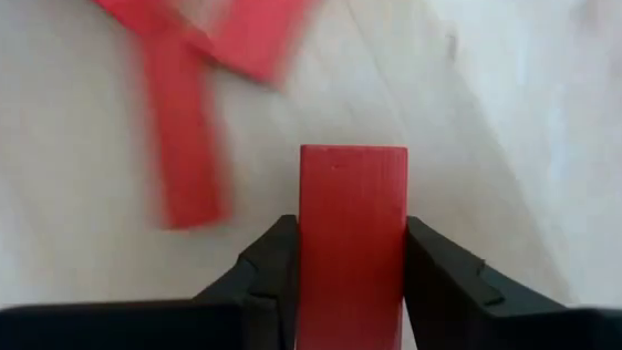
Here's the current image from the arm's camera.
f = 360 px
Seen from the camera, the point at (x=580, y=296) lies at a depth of 13.5 centimetres.
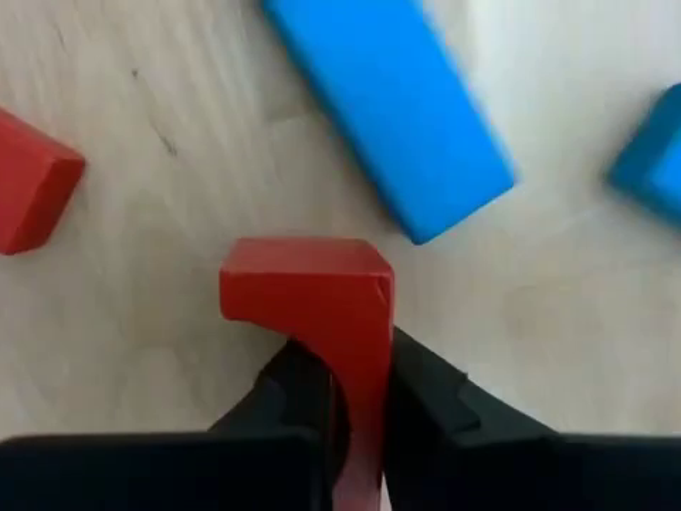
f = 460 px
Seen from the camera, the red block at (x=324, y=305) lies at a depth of 7.6 centimetres.
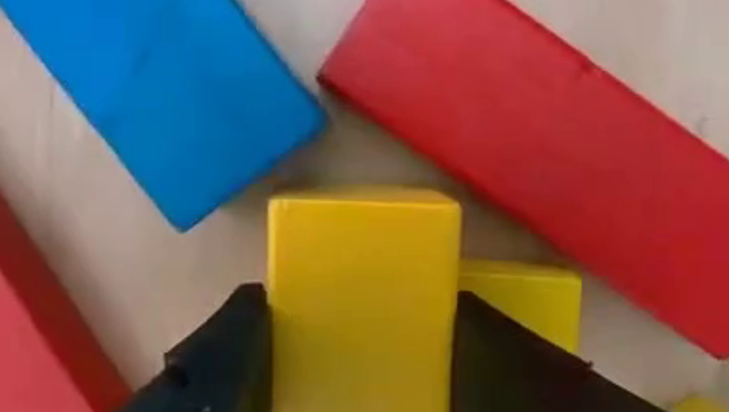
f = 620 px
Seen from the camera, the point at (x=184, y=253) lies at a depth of 12.5 centimetres.
